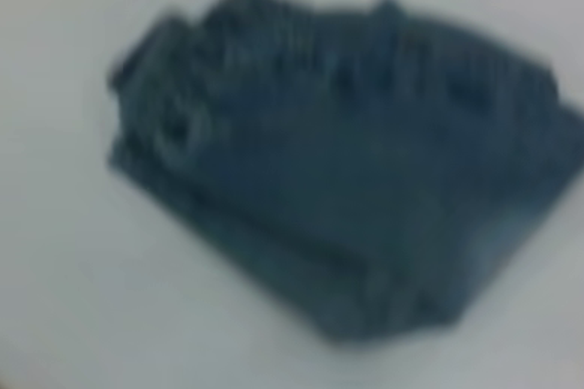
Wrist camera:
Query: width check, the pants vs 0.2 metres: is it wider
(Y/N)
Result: Y
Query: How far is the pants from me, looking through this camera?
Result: 0.586 metres
